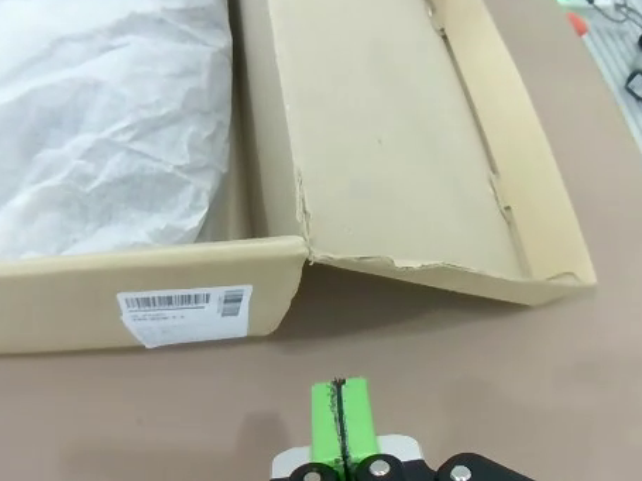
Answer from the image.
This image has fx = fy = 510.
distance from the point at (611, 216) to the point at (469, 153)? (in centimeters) ~14.9 centimeters
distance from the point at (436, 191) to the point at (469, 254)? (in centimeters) ~3.8 centimeters
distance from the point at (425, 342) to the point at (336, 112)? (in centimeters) ~14.9 centimeters
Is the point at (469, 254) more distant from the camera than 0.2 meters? yes
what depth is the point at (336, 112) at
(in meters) ~0.213 meters
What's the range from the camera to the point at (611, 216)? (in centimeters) ~37.4 centimeters
